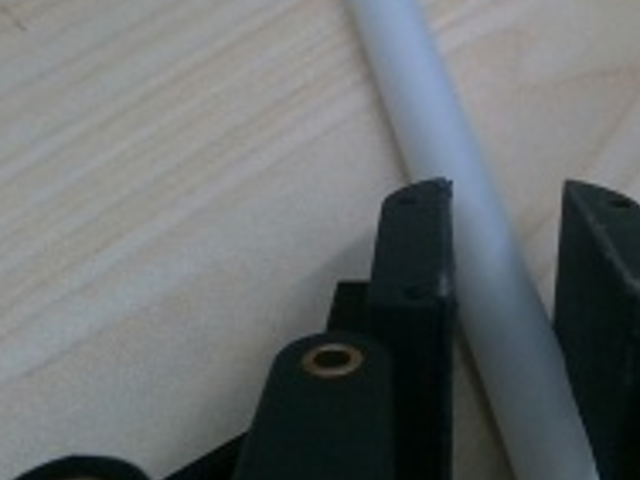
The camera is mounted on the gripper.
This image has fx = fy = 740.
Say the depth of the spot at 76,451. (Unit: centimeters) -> About 10.9 cm.
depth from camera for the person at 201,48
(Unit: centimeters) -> Can't see any person.
